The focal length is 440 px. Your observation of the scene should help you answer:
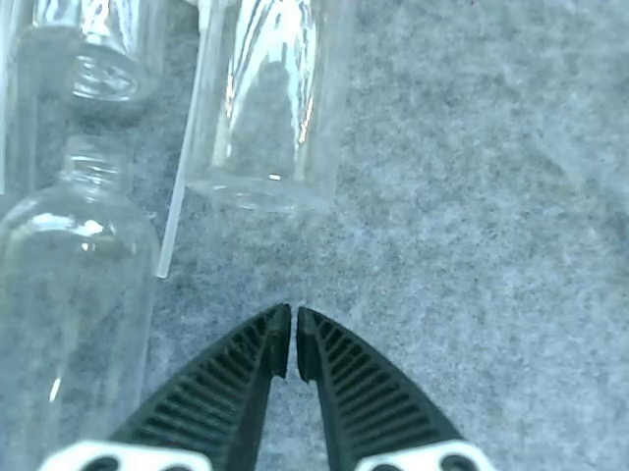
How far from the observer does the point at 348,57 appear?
0.489 feet

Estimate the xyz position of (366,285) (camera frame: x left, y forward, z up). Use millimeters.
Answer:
(-13, 138, -15)

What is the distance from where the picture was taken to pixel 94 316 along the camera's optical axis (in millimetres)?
142

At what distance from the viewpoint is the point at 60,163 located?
151 millimetres

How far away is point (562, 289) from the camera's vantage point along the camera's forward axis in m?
0.134

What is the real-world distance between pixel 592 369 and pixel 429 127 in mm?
88

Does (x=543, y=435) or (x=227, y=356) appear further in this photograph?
(x=543, y=435)

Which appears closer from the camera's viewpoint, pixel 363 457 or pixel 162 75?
pixel 363 457

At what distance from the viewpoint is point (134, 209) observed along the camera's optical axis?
14.7 cm

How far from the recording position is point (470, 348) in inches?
5.25

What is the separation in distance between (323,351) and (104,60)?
0.118 meters

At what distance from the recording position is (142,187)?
0.149 meters

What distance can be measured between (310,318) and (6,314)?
103 millimetres

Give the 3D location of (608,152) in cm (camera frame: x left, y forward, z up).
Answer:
(-8.8, 13.8, 2.6)

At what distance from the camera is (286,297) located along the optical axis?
0.457 ft

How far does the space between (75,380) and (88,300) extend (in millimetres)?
25

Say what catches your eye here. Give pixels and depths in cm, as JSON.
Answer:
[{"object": "wide bottle", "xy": [73, 264], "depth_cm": 14.5}]

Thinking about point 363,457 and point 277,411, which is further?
point 277,411
